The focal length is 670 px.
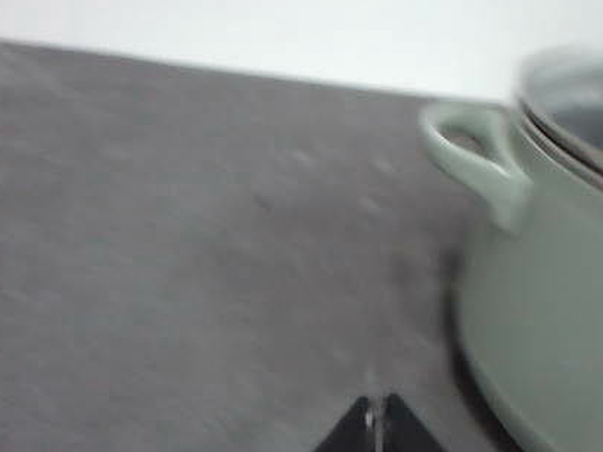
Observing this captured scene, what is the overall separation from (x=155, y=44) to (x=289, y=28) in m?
0.138

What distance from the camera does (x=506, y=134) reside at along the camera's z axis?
0.282 meters

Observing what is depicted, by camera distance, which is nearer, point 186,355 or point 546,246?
point 546,246

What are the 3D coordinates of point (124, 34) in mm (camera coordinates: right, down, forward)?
(-176, -193, 718)

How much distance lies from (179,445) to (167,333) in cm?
7.5

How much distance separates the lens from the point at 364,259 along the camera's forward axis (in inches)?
16.69

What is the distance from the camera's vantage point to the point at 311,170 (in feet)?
1.767

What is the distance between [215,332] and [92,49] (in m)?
0.475

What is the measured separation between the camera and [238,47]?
2.369 ft

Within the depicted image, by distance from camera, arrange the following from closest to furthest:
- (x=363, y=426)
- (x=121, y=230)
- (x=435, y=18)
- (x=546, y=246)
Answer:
(x=363, y=426), (x=546, y=246), (x=121, y=230), (x=435, y=18)

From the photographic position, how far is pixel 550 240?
9.28 inches

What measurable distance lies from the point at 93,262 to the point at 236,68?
385 millimetres

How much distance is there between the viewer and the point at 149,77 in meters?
0.685

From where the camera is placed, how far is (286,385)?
1.044 feet

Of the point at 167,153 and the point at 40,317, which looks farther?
the point at 167,153

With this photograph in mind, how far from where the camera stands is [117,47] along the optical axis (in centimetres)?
72.5

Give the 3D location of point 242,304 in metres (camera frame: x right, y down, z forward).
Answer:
(-0.032, 0.043, 0.372)

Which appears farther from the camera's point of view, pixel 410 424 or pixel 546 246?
pixel 546 246

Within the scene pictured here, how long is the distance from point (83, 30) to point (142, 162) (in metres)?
0.267

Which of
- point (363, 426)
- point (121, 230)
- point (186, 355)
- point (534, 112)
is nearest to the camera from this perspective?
point (363, 426)

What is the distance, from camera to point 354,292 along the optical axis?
1.281ft

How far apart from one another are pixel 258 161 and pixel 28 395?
0.282m

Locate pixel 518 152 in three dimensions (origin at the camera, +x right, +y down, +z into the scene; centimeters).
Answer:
(8.7, -3.0, 26.4)
